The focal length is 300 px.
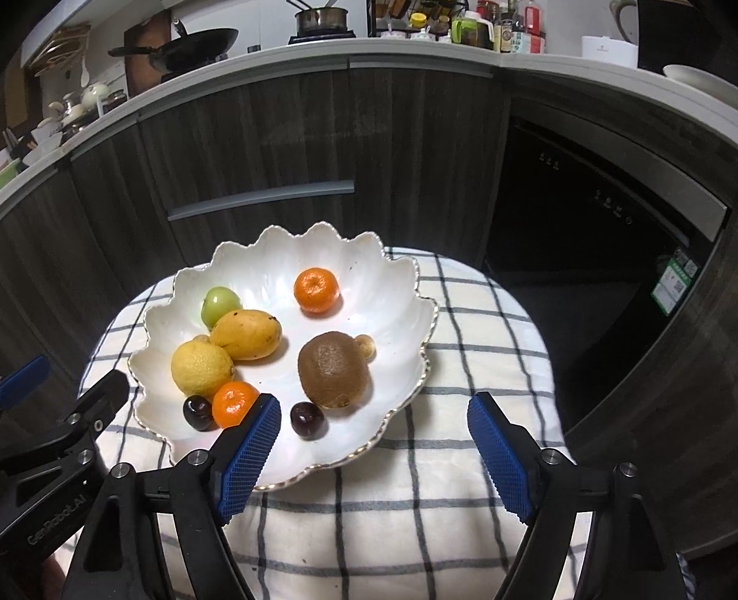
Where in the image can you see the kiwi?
(334, 371)

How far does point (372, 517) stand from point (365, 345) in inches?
5.88

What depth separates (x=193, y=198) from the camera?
73.6 cm

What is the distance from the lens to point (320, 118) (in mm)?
632

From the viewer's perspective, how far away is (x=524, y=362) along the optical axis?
0.896 ft

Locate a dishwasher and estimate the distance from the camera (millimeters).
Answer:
[600,216], 370 millimeters

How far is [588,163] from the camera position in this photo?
14.60 inches

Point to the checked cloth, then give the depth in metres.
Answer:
(465, 321), 0.317 metres

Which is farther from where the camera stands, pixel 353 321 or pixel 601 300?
pixel 601 300

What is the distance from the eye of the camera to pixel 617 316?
35.8cm

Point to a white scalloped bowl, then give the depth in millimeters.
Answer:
[397,292], 287 millimeters

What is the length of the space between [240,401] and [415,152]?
28.24 inches

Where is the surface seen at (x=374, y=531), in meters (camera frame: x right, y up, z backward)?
(0.003, -0.169, -0.170)

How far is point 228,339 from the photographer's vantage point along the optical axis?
0.255 meters

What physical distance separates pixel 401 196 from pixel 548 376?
2.160 feet

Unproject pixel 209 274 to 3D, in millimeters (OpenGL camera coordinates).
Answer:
(-188, 32, -315)

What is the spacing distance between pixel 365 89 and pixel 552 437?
752 mm

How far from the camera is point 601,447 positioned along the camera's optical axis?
1.175 feet

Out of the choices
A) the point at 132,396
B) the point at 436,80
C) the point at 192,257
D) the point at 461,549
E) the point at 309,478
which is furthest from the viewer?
the point at 192,257

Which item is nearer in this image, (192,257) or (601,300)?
(601,300)

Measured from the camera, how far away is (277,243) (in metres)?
0.344
